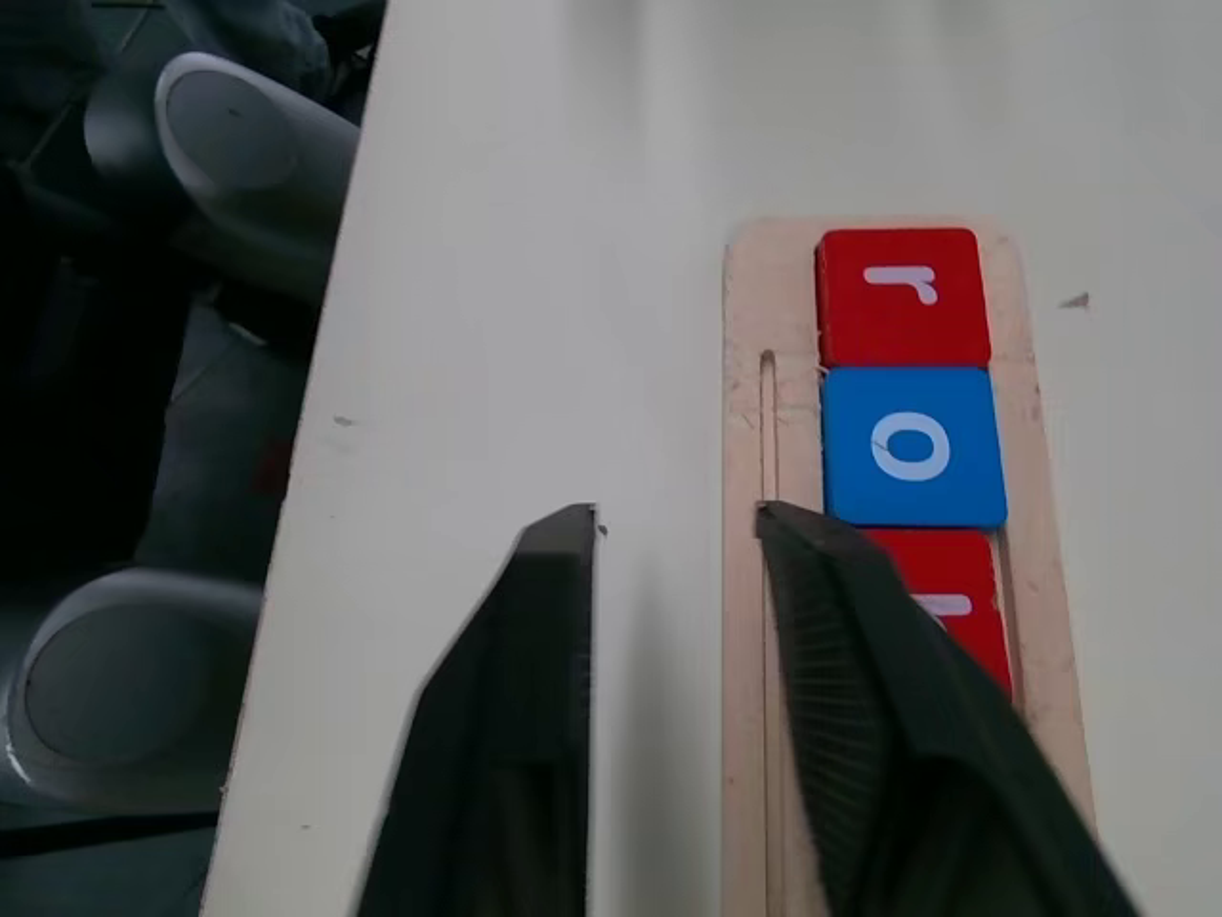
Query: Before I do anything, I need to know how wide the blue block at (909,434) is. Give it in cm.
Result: 3.0 centimeters
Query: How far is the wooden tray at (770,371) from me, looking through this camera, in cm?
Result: 14.7 centimeters
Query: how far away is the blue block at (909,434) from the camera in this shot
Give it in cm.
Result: 13.3 centimeters
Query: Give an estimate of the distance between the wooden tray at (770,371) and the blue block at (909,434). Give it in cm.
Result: 2.9 centimeters
